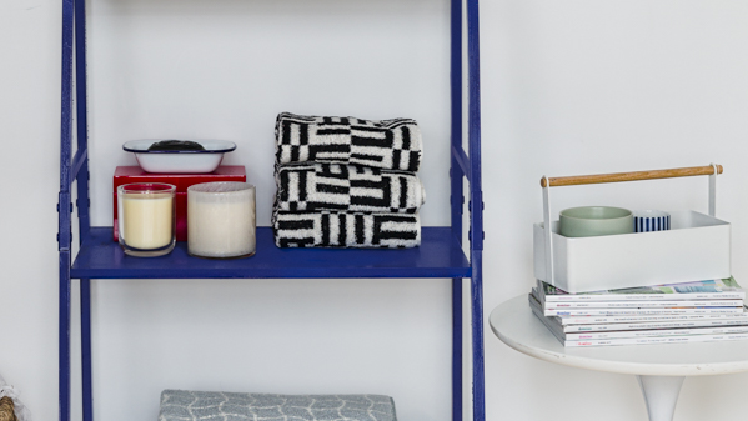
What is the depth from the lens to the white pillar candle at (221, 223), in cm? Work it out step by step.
Edge pixels: (221, 180), (221, 257)
Actual size parallel to the image plane ≈ 12.9 cm
Size in pixels = 257 - 180 = 77 px
Focal length ≈ 1240 px
Depth = focal length · actual size / size in pixels = 1240 · 12.9 / 77 = 207.7 cm
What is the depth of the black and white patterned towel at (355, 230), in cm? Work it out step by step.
Edge pixels: (272, 228), (420, 228)
Actual size parallel to the image plane ≈ 25.5 cm
Size in pixels = 420 - 272 = 148 px
Depth = focal length · actual size / size in pixels = 1240 · 25.5 / 148 = 213.6 cm
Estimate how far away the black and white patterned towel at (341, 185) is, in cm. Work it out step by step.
Edge pixels: (276, 186), (423, 188)
Actual size parallel to the image plane ≈ 25.3 cm
Size in pixels = √((423 - 276)² + (188 - 186)²) = 147 px
Depth = focal length · actual size / size in pixels = 1240 · 25.3 / 147 = 213.4 cm
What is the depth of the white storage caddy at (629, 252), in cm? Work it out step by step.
Edge pixels: (532, 240), (729, 223)
Actual size parallel to the image plane ≈ 32.2 cm
Size in pixels = √((729 - 532)² + (240 - 223)²) = 198 px
Depth = focal length · actual size / size in pixels = 1240 · 32.2 / 198 = 201.7 cm
